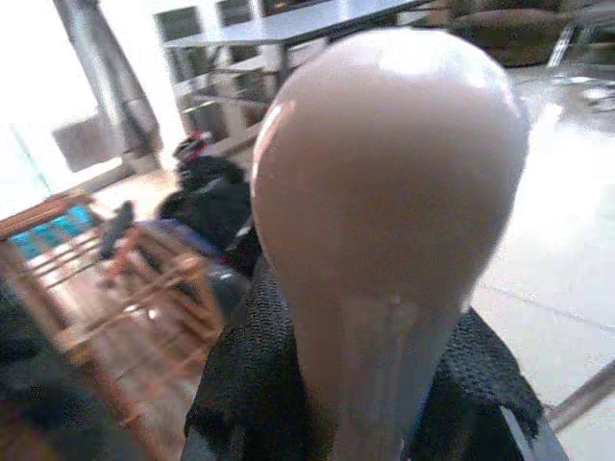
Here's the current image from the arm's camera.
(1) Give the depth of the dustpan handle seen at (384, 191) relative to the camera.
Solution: 0.052 meters
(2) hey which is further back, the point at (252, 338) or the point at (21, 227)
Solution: the point at (21, 227)
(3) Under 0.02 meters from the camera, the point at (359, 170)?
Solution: no
